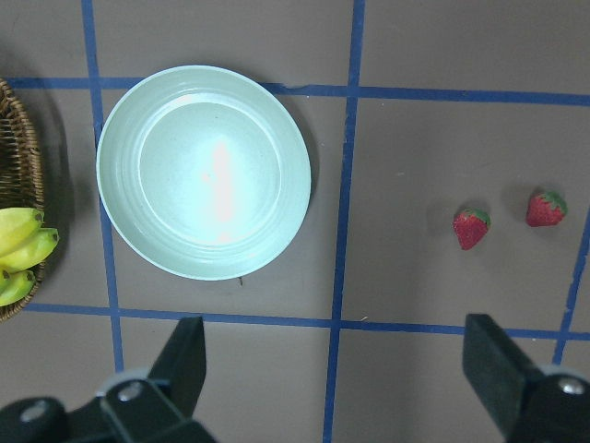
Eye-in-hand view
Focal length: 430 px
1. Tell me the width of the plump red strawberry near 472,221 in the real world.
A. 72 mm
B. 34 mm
B.
